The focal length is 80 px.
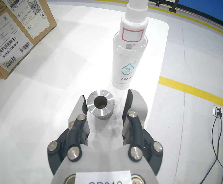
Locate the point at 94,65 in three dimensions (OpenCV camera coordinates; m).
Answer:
(-0.035, -0.061, 0.201)

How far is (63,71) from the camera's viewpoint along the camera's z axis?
19.7 centimetres

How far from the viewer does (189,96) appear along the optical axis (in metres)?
0.794

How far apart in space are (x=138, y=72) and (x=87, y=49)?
0.471 feet

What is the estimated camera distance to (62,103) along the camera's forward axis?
6.67 inches

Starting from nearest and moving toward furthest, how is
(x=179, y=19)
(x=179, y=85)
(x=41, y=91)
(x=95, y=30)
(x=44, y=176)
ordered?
(x=44, y=176) → (x=41, y=91) → (x=95, y=30) → (x=179, y=85) → (x=179, y=19)

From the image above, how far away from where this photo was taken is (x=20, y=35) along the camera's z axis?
7.46 inches

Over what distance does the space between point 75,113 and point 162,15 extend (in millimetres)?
2088

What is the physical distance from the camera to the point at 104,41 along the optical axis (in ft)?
0.756

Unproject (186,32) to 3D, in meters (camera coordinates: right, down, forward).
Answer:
(1.185, -0.899, 1.165)

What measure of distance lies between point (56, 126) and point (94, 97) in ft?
0.356

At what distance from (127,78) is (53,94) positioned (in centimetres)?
15.4

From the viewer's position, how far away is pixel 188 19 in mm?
1309

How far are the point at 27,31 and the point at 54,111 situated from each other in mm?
228

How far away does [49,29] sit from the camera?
9.87 inches

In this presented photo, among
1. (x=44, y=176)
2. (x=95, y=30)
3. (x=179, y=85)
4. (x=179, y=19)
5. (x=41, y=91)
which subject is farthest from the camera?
(x=179, y=19)

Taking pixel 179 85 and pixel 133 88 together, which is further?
pixel 179 85

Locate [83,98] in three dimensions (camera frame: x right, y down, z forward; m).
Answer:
(-0.033, 0.011, 0.108)

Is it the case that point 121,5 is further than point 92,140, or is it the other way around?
point 121,5

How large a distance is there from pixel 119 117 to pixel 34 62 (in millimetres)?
254

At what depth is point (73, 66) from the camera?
201mm

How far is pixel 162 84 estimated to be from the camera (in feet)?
2.806

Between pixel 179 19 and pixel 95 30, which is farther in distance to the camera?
pixel 179 19
